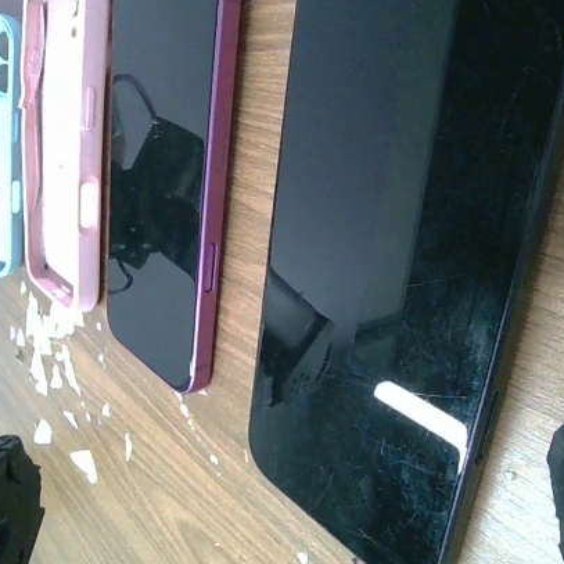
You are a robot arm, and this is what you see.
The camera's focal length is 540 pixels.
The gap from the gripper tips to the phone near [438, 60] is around 0.082 metres.
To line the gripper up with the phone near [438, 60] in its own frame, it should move 0.029 metres right and 0.063 metres up.
